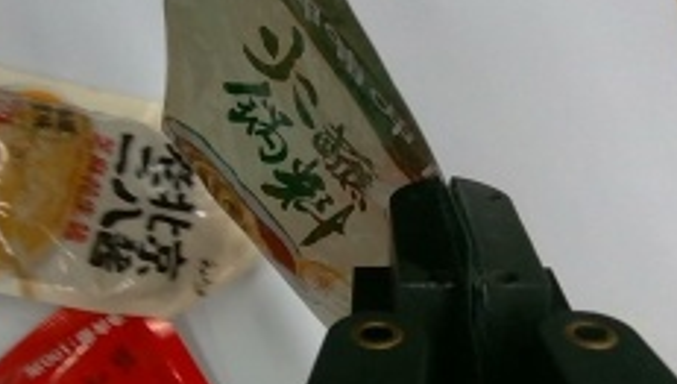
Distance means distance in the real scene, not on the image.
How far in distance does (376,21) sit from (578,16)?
0.129m

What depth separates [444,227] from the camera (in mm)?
92

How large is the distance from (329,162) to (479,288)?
58 mm

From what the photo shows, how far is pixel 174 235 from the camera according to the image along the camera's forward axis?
0.866 ft

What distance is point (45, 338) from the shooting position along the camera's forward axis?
24.2cm

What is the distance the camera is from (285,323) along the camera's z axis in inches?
10.89

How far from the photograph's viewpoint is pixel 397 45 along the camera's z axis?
32.6 centimetres

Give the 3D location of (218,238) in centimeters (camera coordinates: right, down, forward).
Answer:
(-4.8, 1.9, 26.3)

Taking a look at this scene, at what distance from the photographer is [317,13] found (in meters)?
0.103

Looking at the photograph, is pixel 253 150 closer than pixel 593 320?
No

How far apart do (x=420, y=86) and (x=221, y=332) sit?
0.155m

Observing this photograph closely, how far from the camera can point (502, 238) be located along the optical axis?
0.285 ft

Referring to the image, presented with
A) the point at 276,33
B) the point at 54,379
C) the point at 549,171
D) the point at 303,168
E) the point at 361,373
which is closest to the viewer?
the point at 361,373

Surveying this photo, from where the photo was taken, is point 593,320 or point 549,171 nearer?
point 593,320

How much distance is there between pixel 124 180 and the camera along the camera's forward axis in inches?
10.41

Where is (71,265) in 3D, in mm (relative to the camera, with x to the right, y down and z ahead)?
(-97, 27, 242)

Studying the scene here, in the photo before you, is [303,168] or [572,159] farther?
[572,159]

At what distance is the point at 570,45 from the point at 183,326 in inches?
10.19

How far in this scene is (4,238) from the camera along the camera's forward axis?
0.235 meters

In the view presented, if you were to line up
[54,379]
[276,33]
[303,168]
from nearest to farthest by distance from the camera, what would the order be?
1. [276,33]
2. [303,168]
3. [54,379]

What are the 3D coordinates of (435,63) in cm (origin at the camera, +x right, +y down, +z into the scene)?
(5.1, -6.8, 33.0)

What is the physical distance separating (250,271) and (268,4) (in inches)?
7.13

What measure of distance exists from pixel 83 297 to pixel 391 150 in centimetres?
17.2
